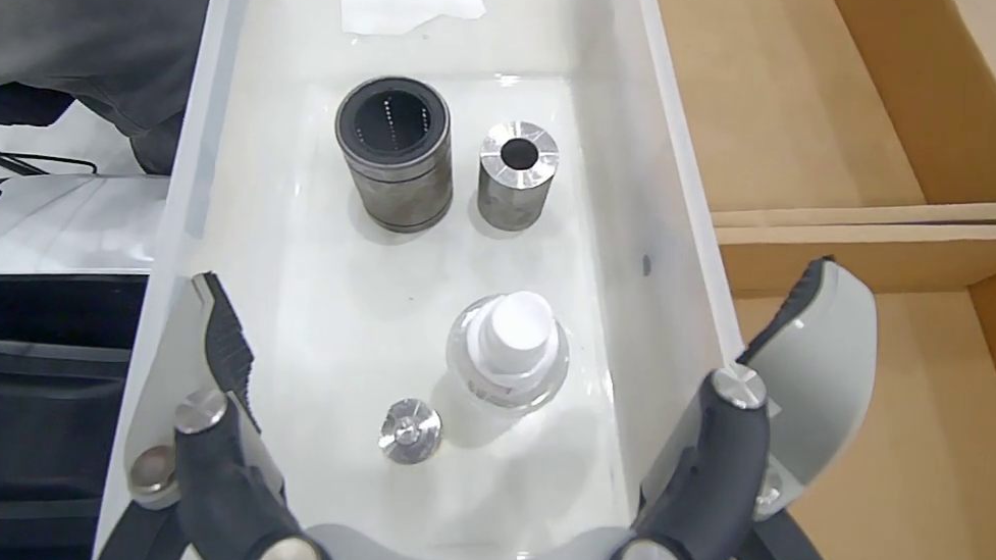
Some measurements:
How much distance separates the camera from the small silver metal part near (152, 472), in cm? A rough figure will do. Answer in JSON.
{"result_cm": 8}

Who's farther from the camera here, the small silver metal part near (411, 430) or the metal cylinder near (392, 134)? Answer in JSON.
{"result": "metal cylinder"}

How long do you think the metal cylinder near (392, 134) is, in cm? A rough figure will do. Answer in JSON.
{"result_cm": 8}

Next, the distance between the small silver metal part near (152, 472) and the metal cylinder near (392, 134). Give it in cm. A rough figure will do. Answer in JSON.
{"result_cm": 20}

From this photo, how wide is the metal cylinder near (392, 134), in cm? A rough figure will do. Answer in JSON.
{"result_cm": 5}

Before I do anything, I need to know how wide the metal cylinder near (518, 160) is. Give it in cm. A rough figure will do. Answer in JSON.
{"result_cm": 4}

